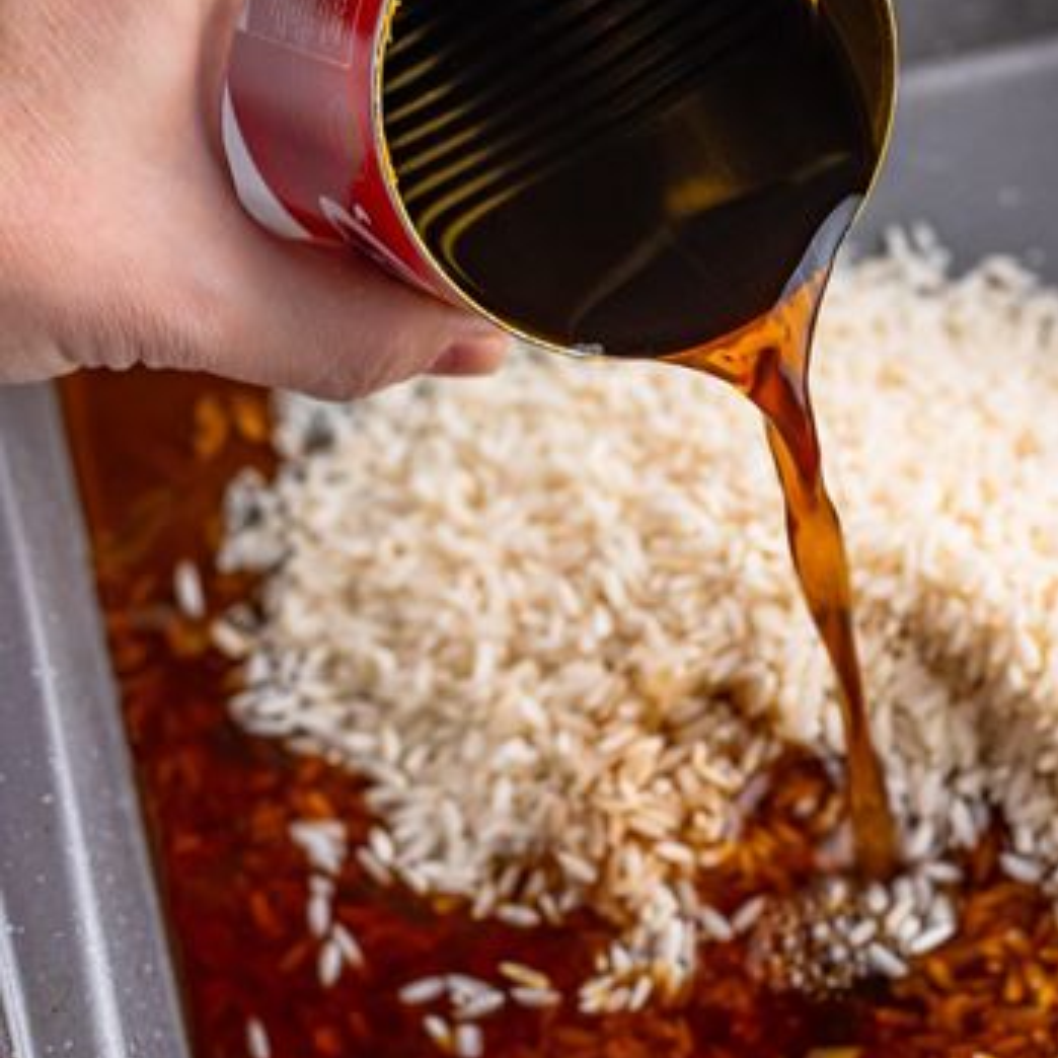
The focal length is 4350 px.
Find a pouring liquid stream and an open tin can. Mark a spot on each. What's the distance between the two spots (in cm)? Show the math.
Pouring liquid stream: pixel (810, 521), depth: about 61.7 cm
Open tin can: pixel (570, 71), depth: about 56.4 cm
Gap in the image plane: about 6.7 cm
Depth gap = 61.7 - 56.4 = 5.3 cm
Total distance = sqrt(gap in the image plane^2 + depth gap^2) = sqrt(6.7^2 + 5.3^2) = 8.5 cm
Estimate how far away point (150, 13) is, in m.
0.531
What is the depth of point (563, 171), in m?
0.566
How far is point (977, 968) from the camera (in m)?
0.636
